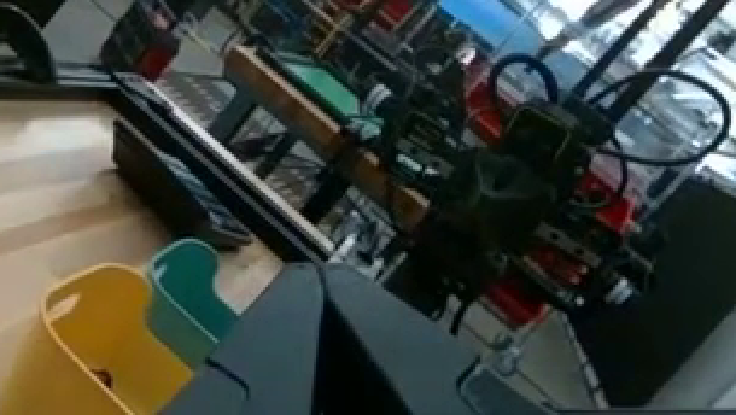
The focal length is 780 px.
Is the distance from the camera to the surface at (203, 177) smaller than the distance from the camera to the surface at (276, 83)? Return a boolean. true
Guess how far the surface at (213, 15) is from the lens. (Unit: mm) approx. 4140 mm
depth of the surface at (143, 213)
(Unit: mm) approx. 606 mm
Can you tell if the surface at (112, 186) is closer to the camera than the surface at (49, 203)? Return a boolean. false
